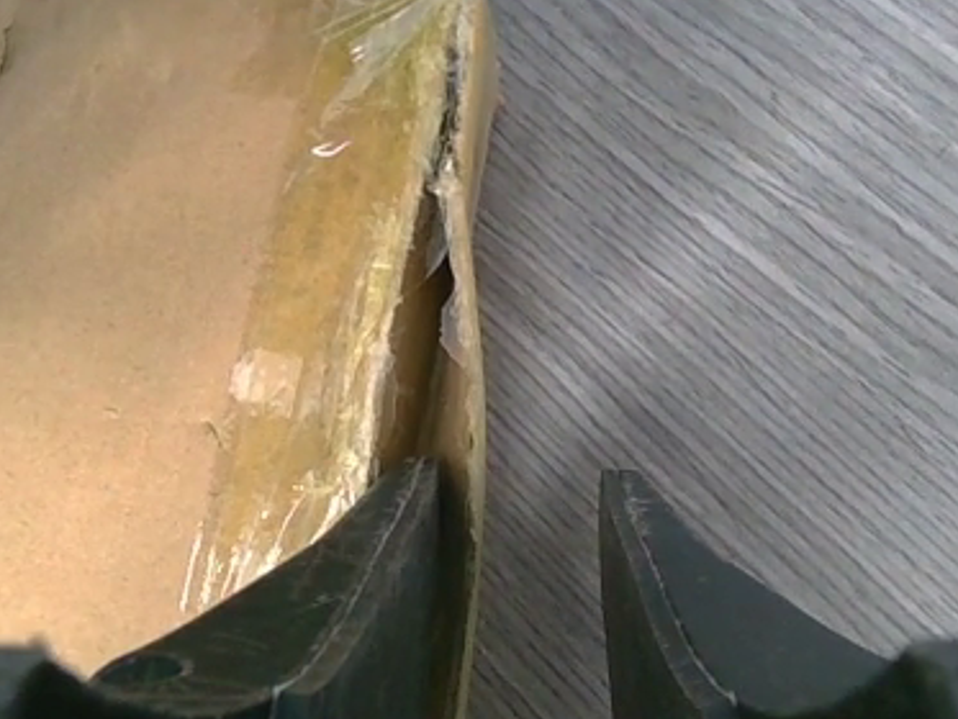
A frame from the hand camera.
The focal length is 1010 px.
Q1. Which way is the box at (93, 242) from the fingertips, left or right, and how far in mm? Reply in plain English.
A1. For the box at (93, 242): 63 millimeters left.

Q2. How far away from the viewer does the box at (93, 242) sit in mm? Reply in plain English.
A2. Close to 150 millimeters.

